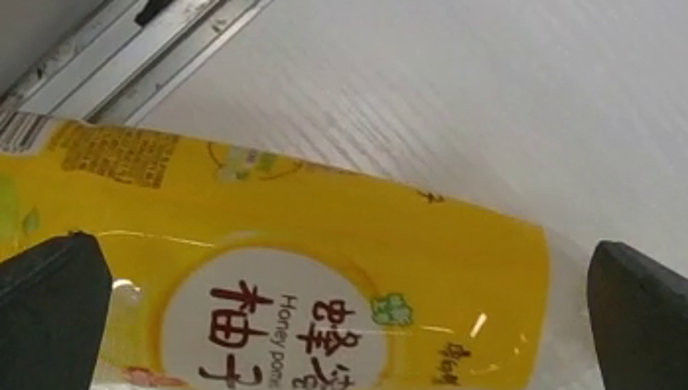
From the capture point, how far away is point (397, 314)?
0.204m

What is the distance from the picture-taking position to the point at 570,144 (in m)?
0.259

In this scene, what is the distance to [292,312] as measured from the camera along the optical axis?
20.1 centimetres

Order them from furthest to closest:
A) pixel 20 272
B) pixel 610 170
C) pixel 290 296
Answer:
1. pixel 610 170
2. pixel 290 296
3. pixel 20 272

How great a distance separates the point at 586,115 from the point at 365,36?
2.83 inches

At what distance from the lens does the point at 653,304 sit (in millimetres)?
113

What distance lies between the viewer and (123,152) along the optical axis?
21.2cm

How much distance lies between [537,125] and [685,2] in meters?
0.059

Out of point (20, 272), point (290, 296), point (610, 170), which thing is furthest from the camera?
point (610, 170)

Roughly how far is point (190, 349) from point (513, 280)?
0.261ft

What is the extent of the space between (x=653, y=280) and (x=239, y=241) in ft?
0.352

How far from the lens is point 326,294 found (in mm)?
201

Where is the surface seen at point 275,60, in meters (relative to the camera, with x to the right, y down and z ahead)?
(-0.021, -0.042, 0.265)

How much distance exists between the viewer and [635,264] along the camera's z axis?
0.413 ft

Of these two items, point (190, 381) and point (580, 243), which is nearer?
point (190, 381)

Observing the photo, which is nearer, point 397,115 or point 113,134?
point 113,134

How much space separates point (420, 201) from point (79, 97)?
122 mm

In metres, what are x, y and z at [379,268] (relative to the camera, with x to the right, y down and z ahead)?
(0.009, 0.017, 0.204)

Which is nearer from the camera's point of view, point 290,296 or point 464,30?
point 290,296

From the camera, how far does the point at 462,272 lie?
20.8 cm

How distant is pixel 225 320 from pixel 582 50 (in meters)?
0.138

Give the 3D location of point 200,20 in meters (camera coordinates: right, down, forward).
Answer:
(-0.046, -0.056, 0.271)

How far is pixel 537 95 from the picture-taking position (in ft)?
0.852
